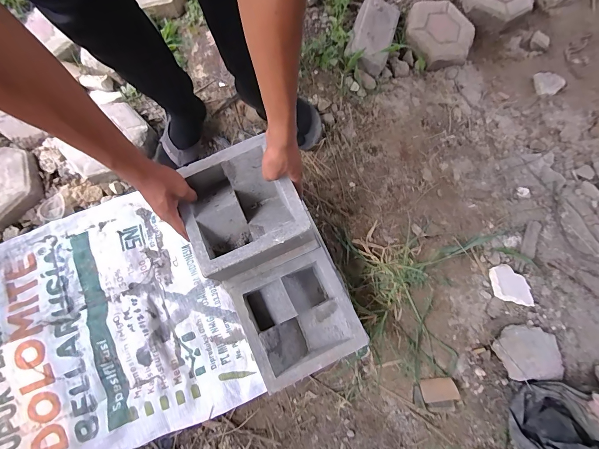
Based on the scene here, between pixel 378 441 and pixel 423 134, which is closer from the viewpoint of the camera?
pixel 378 441

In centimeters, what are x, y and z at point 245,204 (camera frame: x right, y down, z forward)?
(-10.2, -3.8, 58.0)

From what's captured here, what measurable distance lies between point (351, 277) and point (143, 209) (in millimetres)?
522

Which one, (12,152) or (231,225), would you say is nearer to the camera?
(231,225)

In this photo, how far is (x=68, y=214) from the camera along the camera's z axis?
28.72 inches

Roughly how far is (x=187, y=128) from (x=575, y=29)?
49.64 inches

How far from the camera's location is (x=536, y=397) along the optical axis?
0.596 metres

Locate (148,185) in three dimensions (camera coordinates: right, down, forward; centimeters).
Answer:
(-22.4, -5.7, 45.3)

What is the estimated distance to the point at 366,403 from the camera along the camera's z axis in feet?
2.042

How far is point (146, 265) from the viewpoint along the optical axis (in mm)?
702

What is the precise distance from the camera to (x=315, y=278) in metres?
0.644

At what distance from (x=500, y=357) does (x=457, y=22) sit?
0.892 meters

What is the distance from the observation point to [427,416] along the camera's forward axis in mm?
603

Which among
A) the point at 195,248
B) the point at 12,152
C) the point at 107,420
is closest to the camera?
the point at 195,248

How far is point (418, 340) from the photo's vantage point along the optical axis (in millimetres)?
642

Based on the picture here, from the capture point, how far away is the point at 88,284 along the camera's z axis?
0.704 m

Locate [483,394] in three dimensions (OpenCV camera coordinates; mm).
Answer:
(373, 345, 620)

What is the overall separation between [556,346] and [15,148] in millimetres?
1328

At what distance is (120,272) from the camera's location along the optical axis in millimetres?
692

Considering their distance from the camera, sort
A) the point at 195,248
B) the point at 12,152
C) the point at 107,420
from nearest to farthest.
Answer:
the point at 195,248 → the point at 107,420 → the point at 12,152

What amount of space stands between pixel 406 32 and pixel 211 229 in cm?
77.8

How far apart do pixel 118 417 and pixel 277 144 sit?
2.011 feet

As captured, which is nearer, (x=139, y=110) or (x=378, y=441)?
(x=378, y=441)
